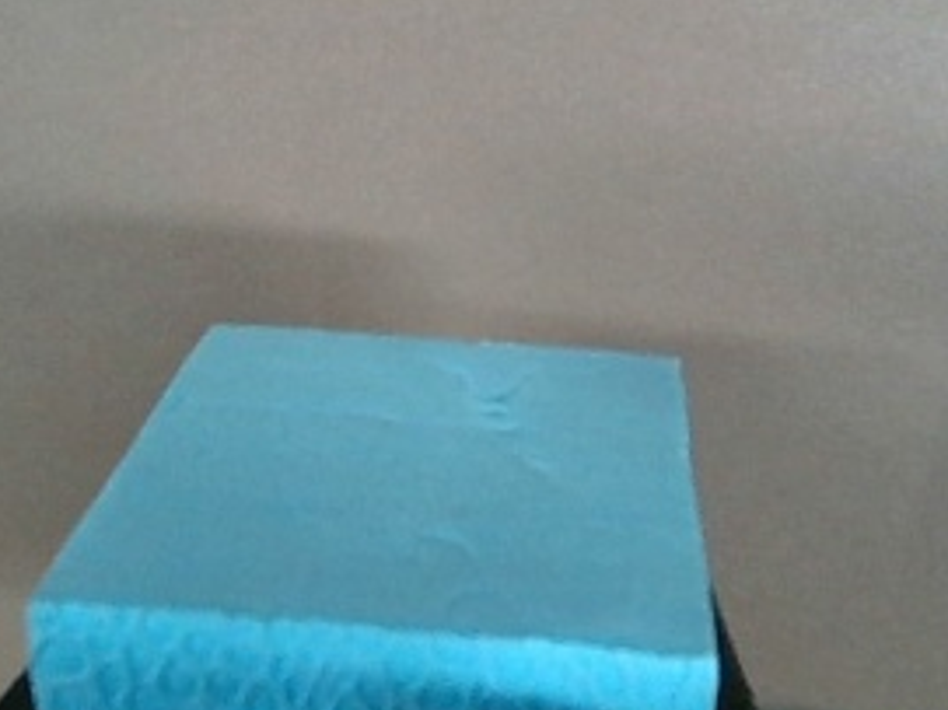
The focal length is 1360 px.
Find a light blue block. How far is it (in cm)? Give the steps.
Location: (376, 669)
Endpoints: (33, 657), (715, 657)
Span in the image = 715 - 33 = 682 px
Physical span ≈ 5.9 cm
Distance = focal length * physical span / span in the image = 1360 * 5.9 / 682 = 11.8 cm
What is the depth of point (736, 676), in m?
0.13
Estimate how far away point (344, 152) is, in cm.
24.3
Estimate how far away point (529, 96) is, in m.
0.24
